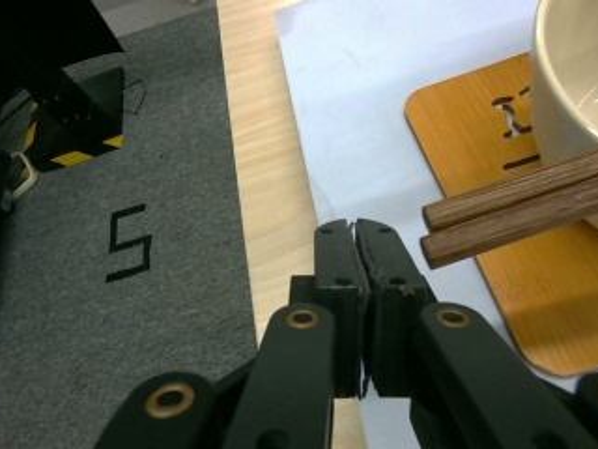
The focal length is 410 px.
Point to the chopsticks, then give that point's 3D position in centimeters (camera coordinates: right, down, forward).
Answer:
(569, 188), at (5.9, -0.8, 8.5)

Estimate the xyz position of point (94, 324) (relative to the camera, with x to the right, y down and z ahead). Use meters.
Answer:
(-0.472, 0.232, 0.957)

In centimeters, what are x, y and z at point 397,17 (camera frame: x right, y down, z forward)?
(5.8, -12.1, 23.4)

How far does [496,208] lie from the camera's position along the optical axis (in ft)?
0.286

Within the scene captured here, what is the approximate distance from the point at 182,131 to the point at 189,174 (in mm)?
164

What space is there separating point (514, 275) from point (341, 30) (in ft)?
0.566

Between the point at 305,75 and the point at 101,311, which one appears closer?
the point at 305,75

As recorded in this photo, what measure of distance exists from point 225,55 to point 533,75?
22.3 centimetres

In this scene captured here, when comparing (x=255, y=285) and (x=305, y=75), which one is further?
(x=305, y=75)

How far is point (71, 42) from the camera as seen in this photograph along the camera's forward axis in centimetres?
113.9

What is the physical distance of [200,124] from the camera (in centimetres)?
118.0

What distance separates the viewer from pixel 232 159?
42.80 inches

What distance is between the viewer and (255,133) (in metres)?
0.247

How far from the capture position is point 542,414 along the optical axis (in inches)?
1.88

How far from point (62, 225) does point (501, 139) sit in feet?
3.941

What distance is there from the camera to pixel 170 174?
1.115 meters

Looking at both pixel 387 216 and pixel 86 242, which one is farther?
pixel 86 242

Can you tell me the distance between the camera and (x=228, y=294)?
90.9 cm
